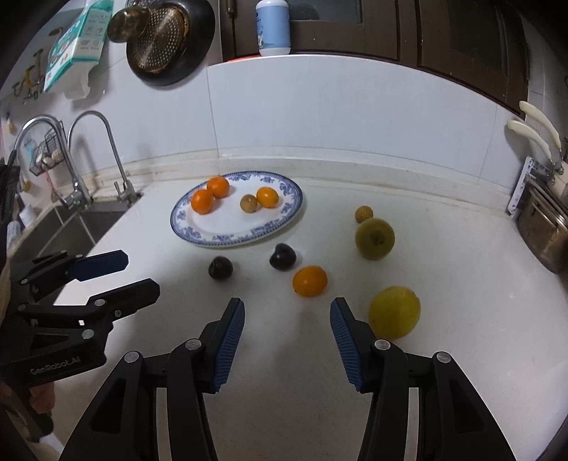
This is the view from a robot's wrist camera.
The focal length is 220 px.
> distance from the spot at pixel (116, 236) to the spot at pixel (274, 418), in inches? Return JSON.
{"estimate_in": 14.9}
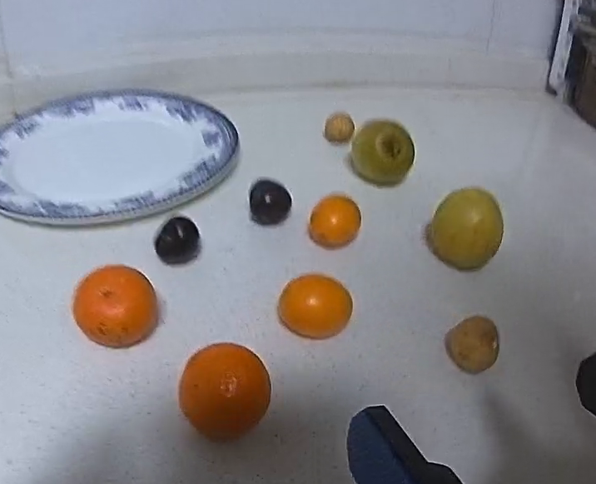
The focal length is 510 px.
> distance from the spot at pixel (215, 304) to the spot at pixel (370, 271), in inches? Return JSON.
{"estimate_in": 3.9}
